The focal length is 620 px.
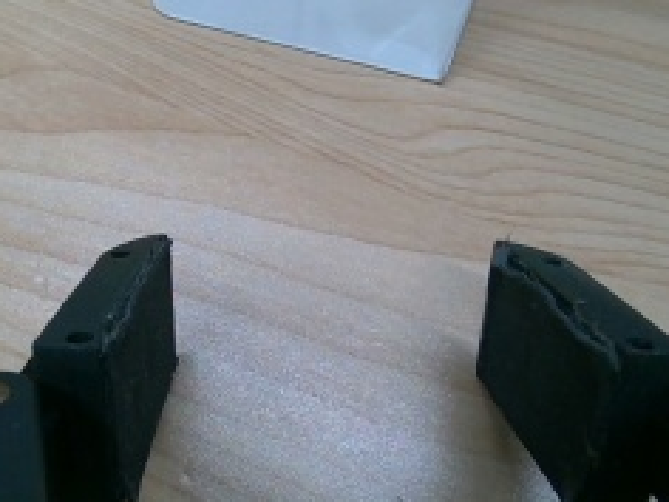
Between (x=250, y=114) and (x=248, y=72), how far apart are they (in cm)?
1.6

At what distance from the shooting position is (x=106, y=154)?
0.437 ft

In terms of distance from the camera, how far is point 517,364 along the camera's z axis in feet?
0.28

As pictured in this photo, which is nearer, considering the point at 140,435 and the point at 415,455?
the point at 140,435

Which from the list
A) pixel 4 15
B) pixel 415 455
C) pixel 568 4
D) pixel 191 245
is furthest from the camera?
pixel 568 4

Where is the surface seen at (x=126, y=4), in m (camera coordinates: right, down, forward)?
(-0.058, -0.069, 0.169)

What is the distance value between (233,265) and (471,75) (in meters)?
0.08

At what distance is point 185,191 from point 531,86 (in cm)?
9.1

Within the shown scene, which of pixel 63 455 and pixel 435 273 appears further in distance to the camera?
pixel 435 273

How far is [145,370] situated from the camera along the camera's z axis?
77mm

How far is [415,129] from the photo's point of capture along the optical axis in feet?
0.48

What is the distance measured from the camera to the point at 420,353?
0.362 feet

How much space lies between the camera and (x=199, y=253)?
11.9 centimetres

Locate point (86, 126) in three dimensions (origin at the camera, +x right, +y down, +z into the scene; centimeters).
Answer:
(-5.7, -2.9, 13.8)

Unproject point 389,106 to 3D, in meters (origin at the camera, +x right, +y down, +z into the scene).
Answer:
(0.013, -0.035, 0.151)

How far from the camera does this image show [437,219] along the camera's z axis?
0.426 feet

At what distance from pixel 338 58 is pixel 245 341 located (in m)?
0.09

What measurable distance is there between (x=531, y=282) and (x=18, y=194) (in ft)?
0.34

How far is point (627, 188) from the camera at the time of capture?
0.14m

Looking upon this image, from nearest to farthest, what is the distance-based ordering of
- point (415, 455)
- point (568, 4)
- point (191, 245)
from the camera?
1. point (415, 455)
2. point (191, 245)
3. point (568, 4)

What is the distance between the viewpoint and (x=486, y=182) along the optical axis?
0.14 metres

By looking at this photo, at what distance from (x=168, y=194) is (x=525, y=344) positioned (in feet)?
0.26

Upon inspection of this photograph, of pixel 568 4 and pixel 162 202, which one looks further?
pixel 568 4
